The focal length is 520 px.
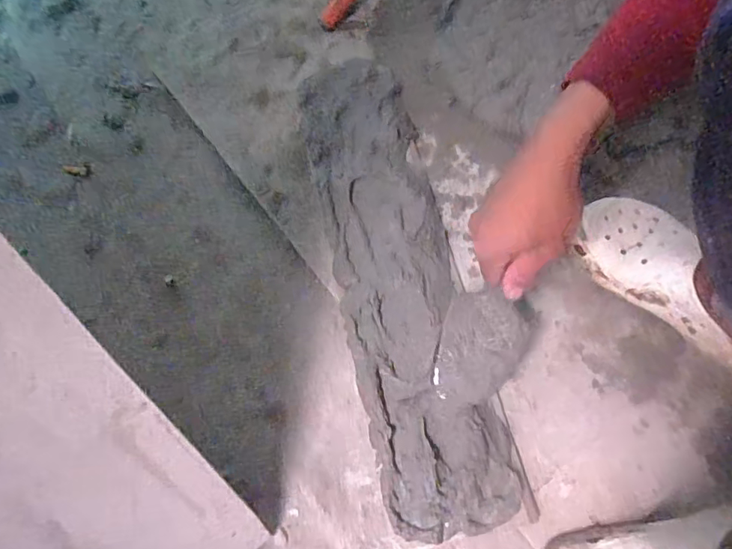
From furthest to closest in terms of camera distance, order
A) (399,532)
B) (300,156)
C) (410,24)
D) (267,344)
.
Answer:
(410,24), (300,156), (267,344), (399,532)

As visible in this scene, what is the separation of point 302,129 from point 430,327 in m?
0.32

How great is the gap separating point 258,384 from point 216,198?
0.819ft

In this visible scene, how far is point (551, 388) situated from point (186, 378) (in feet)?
1.25

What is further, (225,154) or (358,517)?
(225,154)

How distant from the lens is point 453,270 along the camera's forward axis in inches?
23.10

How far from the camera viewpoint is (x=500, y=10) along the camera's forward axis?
0.70 meters

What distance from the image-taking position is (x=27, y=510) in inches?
13.61

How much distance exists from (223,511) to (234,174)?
404mm

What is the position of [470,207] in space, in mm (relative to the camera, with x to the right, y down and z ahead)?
(127, -81, 629)

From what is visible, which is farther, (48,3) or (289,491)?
(48,3)

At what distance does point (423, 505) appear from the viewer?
48.0 centimetres

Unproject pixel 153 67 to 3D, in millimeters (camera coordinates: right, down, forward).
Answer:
(-304, -297, 743)

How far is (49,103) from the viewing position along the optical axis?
2.404 ft

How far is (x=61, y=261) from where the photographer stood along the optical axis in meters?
0.63

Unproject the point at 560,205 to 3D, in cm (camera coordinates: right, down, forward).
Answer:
(13.9, -5.0, 37.3)

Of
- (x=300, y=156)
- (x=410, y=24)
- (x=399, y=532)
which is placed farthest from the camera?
(x=410, y=24)

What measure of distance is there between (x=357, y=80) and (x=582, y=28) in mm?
300

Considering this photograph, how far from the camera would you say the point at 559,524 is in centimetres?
49.1

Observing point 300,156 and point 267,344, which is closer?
point 267,344

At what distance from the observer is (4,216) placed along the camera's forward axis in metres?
0.63

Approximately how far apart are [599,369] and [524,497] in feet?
0.52

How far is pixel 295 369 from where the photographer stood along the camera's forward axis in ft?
1.85
